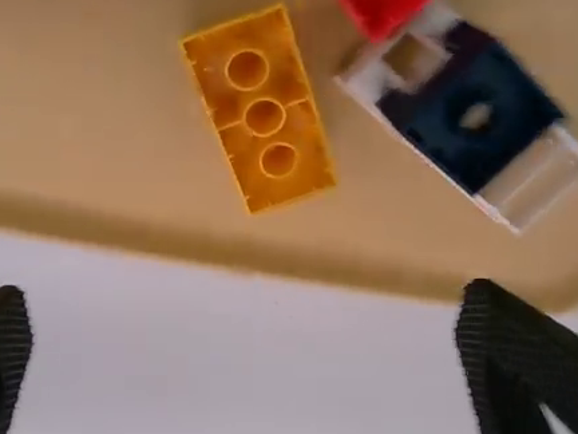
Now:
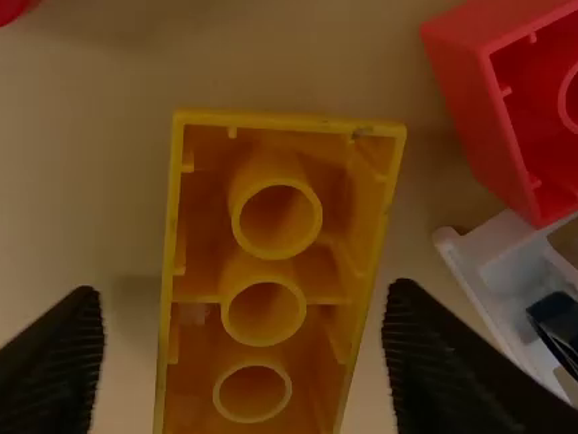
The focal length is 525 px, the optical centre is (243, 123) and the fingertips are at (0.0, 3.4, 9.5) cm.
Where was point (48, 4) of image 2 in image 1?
out of view
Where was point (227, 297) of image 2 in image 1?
[243, 116]
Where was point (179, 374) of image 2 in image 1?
[238, 162]
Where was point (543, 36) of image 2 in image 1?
out of view
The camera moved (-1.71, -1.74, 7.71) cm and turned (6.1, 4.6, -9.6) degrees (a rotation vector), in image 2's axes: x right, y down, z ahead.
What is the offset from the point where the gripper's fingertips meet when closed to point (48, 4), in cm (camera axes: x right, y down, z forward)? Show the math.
In image 1: out of view, so can't triangulate
Depth by eye ≈ 8.4 cm
Right of the camera = (x - centre x) · depth / focal length = (48 - 243) · 8.4 / 525 = -3.1 cm
Down from the camera = (y - centre y) · depth / focal length = (4 - 123) · 8.4 / 525 = -1.9 cm
Offset = (right, down, depth) - fingertips = (-3.1, -1.9, 8.4) - (0.0, 3.4, 9.5) = (-3.1, -5.3, -1.1) cm
Is that point where the fingertips would close? no
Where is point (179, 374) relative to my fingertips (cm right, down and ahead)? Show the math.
In image 1: (238, 162)
Lens distortion: small
Without the rotation = (238, 162) rotated by (-6.1, -4.6, 9.6) degrees = (184, 214)
Disparity in y = 214 - 374 = -160 px
Pixels from centre = 214 - 123 = 91 px
Depth = (focal length · move down - pixels from centre · move ahead) / disparity = (525 · (-1.74) - 91 · 7.71) / (-160) = (-913.5 - 701.61) / (-160) = -1615.11 / (-160) = 10.1 cm
Right of the camera = (x - centre x) · depth / focal length = (179 - 243) · 10.1 / 525 = -1.2 cm
Down from the camera = (y - centre y) · depth / focal length = (374 - 123) · 10.1 / 525 = 4.8 cm
Offset = (right, down, depth) - fingertips = (-1.2, 4.8, 10.1) - (0.0, 3.4, 9.5) = (-1.2, 1.4, 0.6) cm
Is that point where the fingertips would close? maybe
